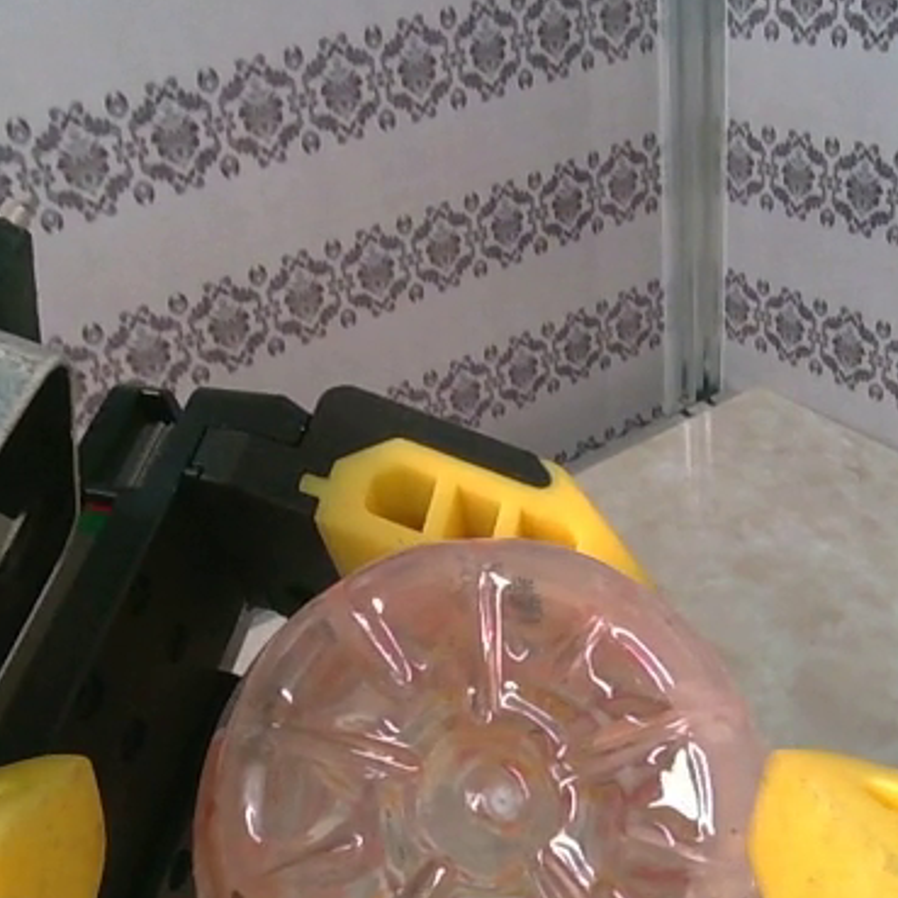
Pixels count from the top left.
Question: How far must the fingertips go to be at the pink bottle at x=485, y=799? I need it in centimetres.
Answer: 2 centimeters

